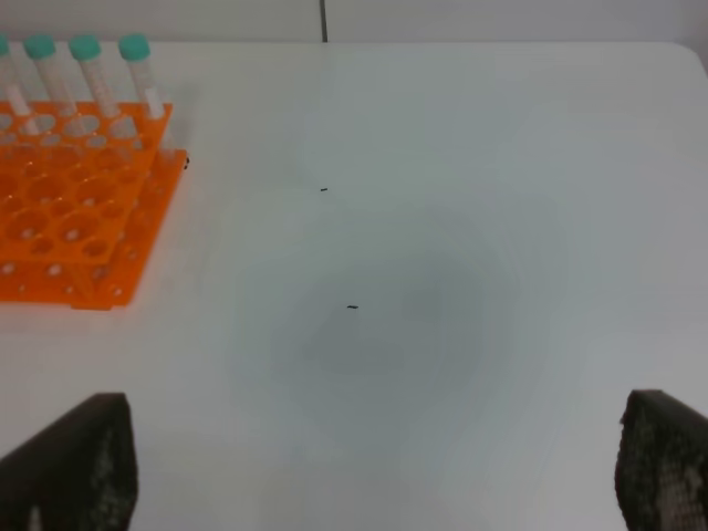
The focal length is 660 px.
Q: Out of the rack at (65, 211) and the surface at (696, 144), which is closer in? Format: JSON
A: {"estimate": "rack at (65, 211)"}
Q: What's the distance from my viewpoint to the white table at (443, 220), in centimeters? Format: JSON
A: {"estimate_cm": 51.7}
Q: What's the depth of the surface at (207, 456) in this frame, in centimeters? Format: JSON
A: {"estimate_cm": 39.8}
Q: which one is more distant the surface at (499, 443) or the surface at (258, 176)
Format: JSON
A: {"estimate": "surface at (258, 176)"}
Q: From this vantage point, how far off is the surface at (258, 252), in centimeters? Format: JSON
A: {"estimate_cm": 50.5}
Q: Work out how far the surface at (216, 379) is from the camera's viewpoint. Report lengths in centimeters. Format: JSON
A: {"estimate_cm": 43.3}
Q: Checking: how far is the surface at (397, 55) from my camera right now, in centimeters? Format: JSON
A: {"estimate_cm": 67.5}
